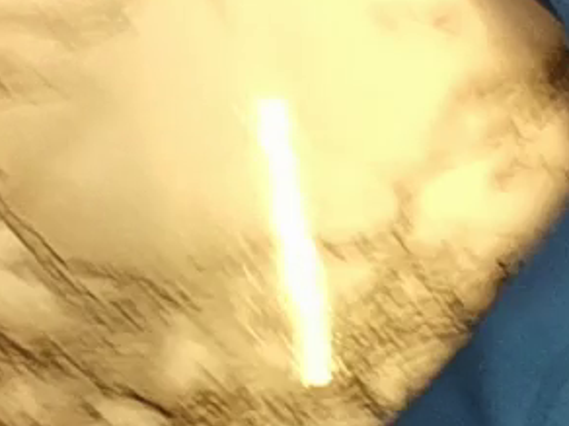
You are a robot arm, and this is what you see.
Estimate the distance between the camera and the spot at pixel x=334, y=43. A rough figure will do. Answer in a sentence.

The range from the camera to the spot at pixel x=334, y=43 is 182 millimetres.

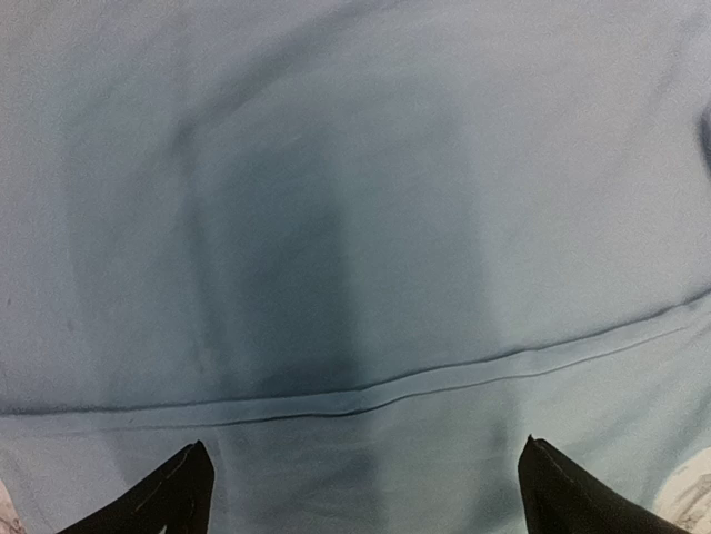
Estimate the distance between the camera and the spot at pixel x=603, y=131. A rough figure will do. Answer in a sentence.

The range from the camera to the spot at pixel x=603, y=131 is 127 millimetres.

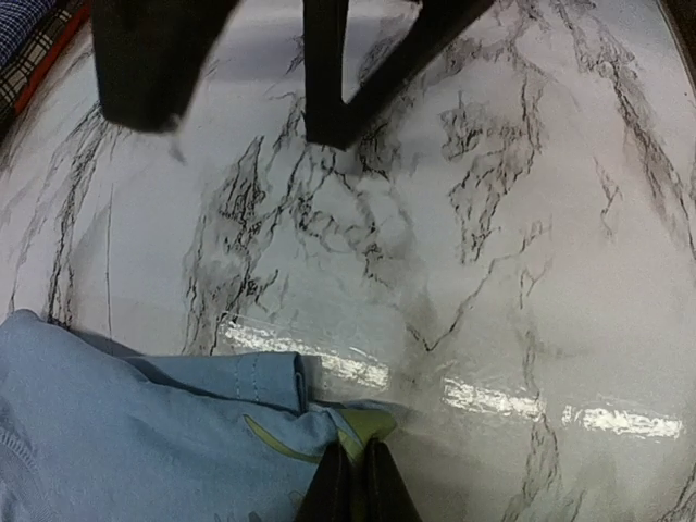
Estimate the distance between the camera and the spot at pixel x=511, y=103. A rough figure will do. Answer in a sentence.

The range from the camera to the spot at pixel x=511, y=103 is 135 millimetres.

